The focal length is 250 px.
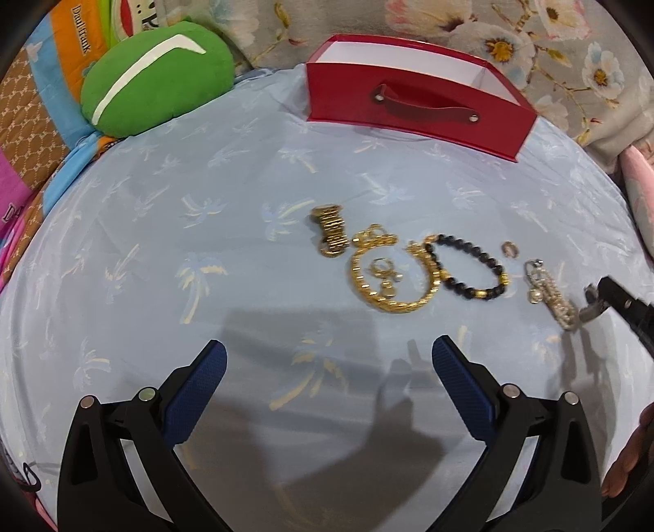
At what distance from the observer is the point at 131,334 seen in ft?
0.434

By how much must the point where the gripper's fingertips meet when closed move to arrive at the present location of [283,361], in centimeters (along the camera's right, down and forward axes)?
(-2.4, 1.8, 0.1)

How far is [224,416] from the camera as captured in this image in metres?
0.111

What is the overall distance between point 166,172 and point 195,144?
6.9 centimetres

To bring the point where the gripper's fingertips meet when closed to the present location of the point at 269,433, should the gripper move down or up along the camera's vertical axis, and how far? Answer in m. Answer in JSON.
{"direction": "down", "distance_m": 0.053}

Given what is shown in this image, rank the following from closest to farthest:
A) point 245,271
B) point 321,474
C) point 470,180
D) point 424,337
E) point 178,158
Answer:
1. point 321,474
2. point 424,337
3. point 245,271
4. point 470,180
5. point 178,158

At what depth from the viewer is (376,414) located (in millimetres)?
114

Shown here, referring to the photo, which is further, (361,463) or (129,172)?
(129,172)

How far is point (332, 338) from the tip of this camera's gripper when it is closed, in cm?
1.2

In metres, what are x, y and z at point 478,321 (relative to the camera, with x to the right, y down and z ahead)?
(0.102, 0.037, 0.145)

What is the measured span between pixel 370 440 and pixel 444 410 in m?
0.045

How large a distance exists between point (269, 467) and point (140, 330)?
0.122 metres

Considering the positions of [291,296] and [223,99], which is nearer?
[291,296]

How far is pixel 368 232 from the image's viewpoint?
185 millimetres

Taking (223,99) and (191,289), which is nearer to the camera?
(191,289)

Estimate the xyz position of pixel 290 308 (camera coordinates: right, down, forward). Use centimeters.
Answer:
(-2.3, 2.6, 15.1)

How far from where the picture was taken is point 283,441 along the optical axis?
0.105 m

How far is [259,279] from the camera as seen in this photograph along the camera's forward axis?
0.162 metres

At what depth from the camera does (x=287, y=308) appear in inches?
5.93

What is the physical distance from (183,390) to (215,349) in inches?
1.16

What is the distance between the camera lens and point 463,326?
14.3 centimetres

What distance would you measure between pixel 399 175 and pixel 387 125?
122 millimetres

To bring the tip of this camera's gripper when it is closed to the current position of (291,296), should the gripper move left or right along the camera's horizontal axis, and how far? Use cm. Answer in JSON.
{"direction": "left", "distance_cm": 2.2}

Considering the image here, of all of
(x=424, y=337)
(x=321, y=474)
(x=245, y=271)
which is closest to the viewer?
(x=321, y=474)

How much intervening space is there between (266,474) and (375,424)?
0.211 ft

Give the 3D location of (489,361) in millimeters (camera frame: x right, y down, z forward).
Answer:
(104, 61, 128)

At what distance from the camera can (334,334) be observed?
14.2 centimetres
